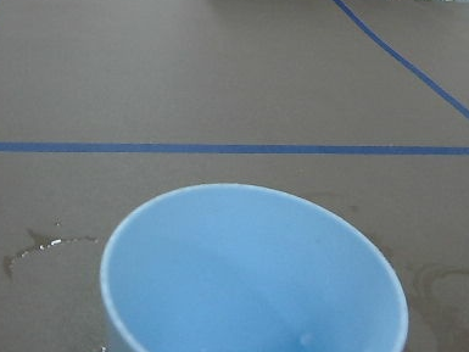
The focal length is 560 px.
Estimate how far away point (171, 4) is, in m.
0.629
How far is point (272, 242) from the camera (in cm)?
17.9
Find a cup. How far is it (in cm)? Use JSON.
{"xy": [253, 307], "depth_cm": 19.0}
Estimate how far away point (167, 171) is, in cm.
33.3
